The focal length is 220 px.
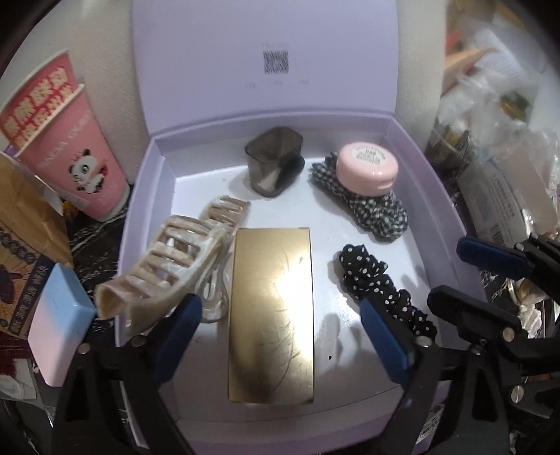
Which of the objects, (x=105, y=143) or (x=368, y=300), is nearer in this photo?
(x=368, y=300)

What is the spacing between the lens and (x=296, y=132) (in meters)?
0.160

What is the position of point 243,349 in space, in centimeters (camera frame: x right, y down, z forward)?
(-1.8, 5.7, 9.7)

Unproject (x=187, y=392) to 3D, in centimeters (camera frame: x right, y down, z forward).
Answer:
(-6.5, 11.1, 11.2)

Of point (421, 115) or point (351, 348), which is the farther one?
point (421, 115)

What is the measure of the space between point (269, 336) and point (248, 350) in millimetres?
13

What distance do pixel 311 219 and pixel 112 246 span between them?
0.632 feet

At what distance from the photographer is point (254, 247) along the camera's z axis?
0.121 m

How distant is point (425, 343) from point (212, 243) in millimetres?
111

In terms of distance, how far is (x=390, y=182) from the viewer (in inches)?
5.55

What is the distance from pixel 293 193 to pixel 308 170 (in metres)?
0.032

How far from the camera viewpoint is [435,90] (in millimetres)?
135

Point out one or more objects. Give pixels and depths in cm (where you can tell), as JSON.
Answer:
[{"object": "open lilac gift box", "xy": [420, 168], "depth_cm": 14.3}, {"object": "pale blue block", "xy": [58, 322]}, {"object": "pink round compact", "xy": [368, 168], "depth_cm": 13.8}, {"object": "smoky square cup", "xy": [275, 159], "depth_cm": 14.9}, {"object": "checked scrunchie", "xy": [378, 214], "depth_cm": 15.0}, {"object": "polka-dot scrunchie", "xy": [382, 287], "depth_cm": 12.6}]

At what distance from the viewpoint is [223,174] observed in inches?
7.65

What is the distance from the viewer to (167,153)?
0.163 metres

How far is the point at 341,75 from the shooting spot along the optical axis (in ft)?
0.437

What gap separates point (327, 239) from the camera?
0.544 feet
